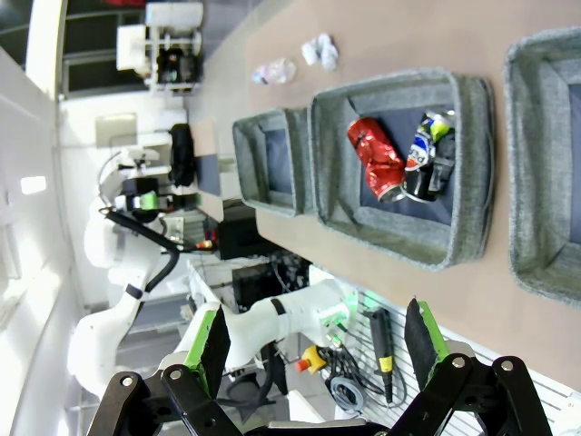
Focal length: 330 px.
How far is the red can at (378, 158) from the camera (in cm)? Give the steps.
Physical size ≈ 5.2 cm
Edges: (364, 165), (397, 151)
Apparent size = √((397 - 364)² + (165 - 151)²) = 36 px
Depth = focal length · physical size / apparent size = 330 · 5.2 / 36 = 47.7 cm
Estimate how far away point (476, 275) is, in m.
0.377
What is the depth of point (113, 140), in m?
5.274
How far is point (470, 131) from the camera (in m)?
0.295
